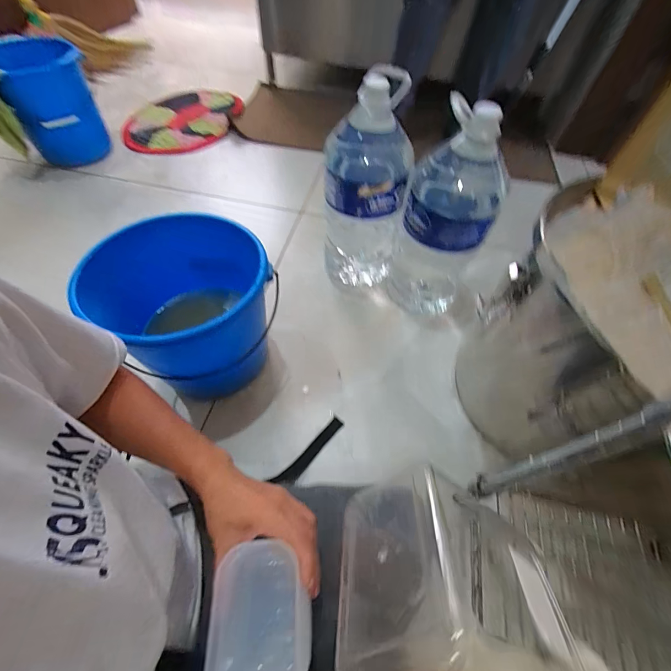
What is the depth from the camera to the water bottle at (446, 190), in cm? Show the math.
Edge pixels: (487, 99), (415, 314)
True size across the line of sight ~ 44.3 cm
Apparent size = sqrt((487 - 415)**2 + (314 - 99)**2) = 227 px
Focal length ~ 320 px
Depth = focal length * true size / apparent size = 320 * 44.3 / 227 = 62.4 cm
